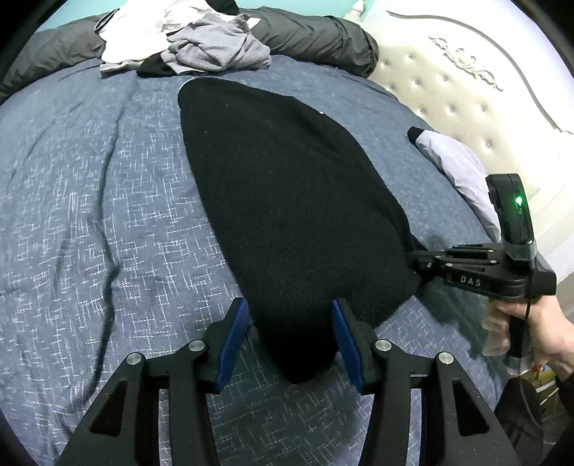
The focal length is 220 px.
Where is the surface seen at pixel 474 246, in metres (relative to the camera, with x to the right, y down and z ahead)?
(0.218, 0.003, 0.191)

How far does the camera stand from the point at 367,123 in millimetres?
451

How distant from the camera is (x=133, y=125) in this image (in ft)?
0.635

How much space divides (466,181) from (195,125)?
0.558 meters

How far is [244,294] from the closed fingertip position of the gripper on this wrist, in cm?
2.8

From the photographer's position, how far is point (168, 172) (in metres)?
0.178

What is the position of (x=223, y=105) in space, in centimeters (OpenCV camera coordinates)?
(-6.8, -14.5, 19.2)

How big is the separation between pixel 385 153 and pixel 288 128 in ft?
0.860

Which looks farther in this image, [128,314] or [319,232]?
[319,232]

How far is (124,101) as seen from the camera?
218 millimetres

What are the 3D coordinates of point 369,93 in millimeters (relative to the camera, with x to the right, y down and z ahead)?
(305, -565, 651)

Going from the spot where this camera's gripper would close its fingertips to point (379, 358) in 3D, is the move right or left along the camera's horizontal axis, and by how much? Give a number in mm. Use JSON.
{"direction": "right", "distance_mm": 34}

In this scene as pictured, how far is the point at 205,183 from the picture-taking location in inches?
6.54

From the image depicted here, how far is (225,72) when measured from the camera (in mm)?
378

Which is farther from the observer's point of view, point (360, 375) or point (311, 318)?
point (311, 318)

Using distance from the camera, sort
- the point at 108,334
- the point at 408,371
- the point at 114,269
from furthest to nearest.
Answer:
the point at 114,269 > the point at 108,334 > the point at 408,371

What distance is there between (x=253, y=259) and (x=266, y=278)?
0.017 metres

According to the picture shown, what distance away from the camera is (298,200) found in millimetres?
170

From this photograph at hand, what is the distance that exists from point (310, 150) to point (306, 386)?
202 millimetres

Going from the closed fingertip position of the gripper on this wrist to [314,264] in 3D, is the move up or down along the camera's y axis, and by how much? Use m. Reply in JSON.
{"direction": "up", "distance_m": 0.021}

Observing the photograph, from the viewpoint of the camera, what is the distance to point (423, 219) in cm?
29.3

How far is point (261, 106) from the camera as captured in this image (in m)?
0.211

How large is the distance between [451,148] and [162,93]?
66.7cm

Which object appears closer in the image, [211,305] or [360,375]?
[360,375]

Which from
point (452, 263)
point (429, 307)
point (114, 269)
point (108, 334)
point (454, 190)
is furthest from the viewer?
point (454, 190)

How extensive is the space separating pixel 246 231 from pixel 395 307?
5.26 inches

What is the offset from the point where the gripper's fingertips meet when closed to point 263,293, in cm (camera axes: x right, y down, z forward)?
(-1.5, -0.5, 0.2)
